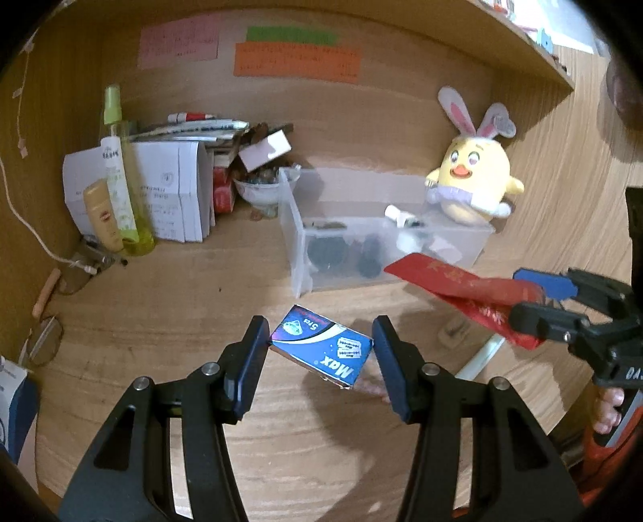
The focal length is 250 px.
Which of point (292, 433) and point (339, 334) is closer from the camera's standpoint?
point (339, 334)

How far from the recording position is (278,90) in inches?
12.99

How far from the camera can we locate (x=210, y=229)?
0.324 m

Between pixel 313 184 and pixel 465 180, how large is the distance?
0.267 m

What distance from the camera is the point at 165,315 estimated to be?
0.662 feet

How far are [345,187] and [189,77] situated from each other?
322mm

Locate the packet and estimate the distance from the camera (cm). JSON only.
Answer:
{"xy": [453, 288], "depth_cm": 14.7}

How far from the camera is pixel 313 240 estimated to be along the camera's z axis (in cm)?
20.3

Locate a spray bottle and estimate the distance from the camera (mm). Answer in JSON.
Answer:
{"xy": [120, 181], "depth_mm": 200}

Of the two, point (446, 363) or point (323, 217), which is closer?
point (446, 363)

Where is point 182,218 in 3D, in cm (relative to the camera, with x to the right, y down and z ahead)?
(-17.2, -5.1, 26.9)

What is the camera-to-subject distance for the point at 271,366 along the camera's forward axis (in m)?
0.183

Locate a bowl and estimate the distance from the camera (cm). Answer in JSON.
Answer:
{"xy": [257, 192], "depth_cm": 33.5}

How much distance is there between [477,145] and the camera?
34.5cm

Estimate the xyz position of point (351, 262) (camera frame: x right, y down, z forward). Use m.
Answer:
(0.028, 0.002, 0.236)

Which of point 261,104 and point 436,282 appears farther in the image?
point 261,104

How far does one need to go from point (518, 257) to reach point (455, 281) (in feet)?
1.150

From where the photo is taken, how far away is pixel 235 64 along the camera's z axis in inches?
11.16

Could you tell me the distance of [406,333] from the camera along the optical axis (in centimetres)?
22.1

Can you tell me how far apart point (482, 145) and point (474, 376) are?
1.268 ft
